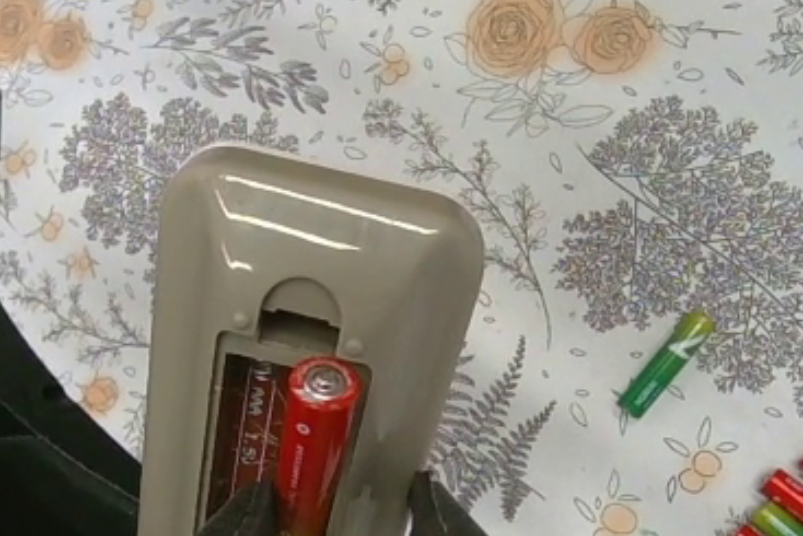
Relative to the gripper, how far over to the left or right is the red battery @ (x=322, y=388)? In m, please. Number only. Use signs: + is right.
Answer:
-0.003
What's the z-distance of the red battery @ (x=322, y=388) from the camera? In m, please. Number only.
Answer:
0.125
